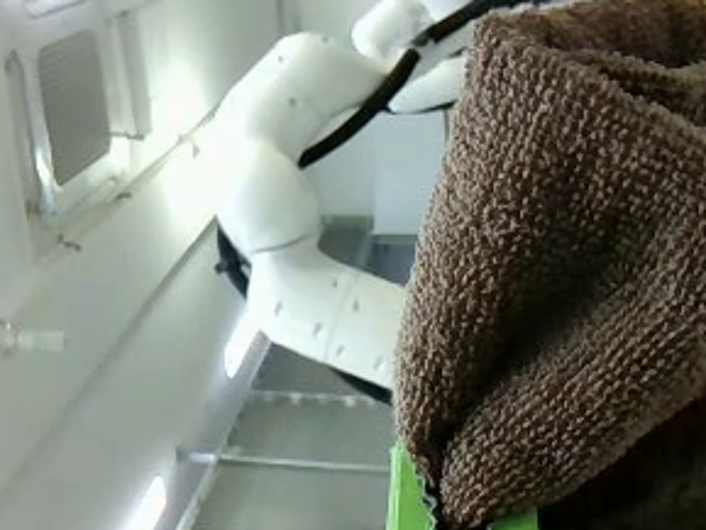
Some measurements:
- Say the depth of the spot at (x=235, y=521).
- approximately 3.82 m
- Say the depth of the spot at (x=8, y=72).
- approximately 2.61 m
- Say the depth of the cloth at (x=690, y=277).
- approximately 0.11 m
